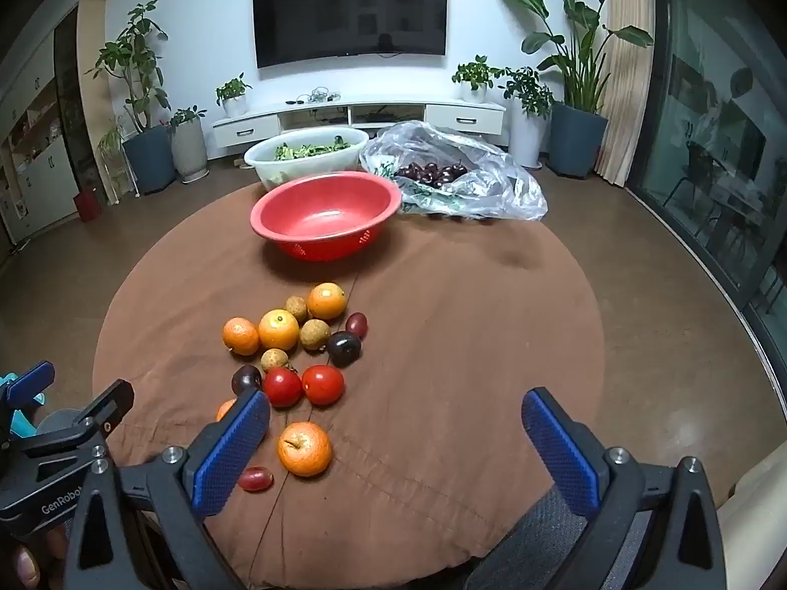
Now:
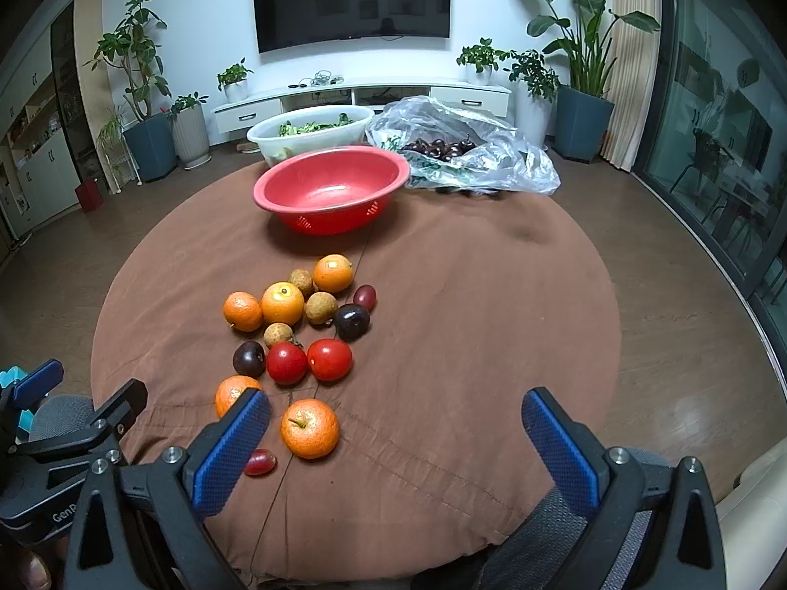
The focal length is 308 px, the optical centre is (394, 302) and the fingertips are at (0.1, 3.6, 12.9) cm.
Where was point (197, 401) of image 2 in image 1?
[198, 420]
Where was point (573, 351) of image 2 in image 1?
[558, 376]
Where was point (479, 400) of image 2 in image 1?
[464, 424]
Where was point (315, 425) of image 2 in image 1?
[309, 446]
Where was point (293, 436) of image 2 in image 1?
[289, 456]
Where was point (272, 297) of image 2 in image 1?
[268, 324]
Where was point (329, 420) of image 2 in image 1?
[322, 442]
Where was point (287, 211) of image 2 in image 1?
[283, 239]
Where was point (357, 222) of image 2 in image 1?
[350, 249]
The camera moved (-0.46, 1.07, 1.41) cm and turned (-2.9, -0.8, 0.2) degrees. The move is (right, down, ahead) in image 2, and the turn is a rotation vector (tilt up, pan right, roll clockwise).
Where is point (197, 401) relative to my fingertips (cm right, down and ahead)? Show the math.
Match in image 1: (198, 420)
Lens distortion: too large to triangulate
Depth by eye ≈ 20.6 cm
Right of the camera ≈ -16.3 cm
Down from the camera ≈ 8.1 cm
Offset = (right, down, depth) − fingertips = (-16.3, 8.1, 20.6) − (0.1, 3.6, 12.9) = (-16.4, 4.5, 7.7) cm
Between the fingers? no
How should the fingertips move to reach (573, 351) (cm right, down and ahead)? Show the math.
Match in image 1: (558, 376)
Lens distortion: too large to triangulate
Depth by eye ≈ 23.8 cm
Right of the camera ≈ 15.9 cm
Down from the camera ≈ 4.3 cm
Offset = (right, down, depth) − fingertips = (15.9, 4.3, 23.8) − (0.1, 3.6, 12.9) = (15.8, 0.7, 10.9) cm
Between the fingers? no
